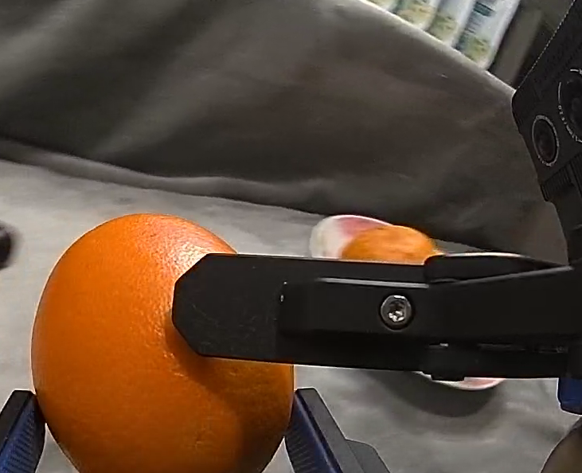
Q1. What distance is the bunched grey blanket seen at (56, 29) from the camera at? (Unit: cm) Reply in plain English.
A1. The scene depth at the bunched grey blanket seen at (56, 29) is 26.8 centimeters.

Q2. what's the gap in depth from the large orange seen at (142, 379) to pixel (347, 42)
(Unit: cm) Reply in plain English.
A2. The offset in depth of pixel (347, 42) relative to the large orange seen at (142, 379) is 28.1 centimeters.

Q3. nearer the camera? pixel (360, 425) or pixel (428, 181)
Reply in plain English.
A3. Of pixel (360, 425) and pixel (428, 181), the one in front from the camera's view is pixel (360, 425).

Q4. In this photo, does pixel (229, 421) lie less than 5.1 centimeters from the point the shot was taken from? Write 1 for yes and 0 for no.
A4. 0

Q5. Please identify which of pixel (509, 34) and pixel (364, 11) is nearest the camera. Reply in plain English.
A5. Looking at pixel (509, 34) and pixel (364, 11), the camera sits closer to pixel (364, 11).

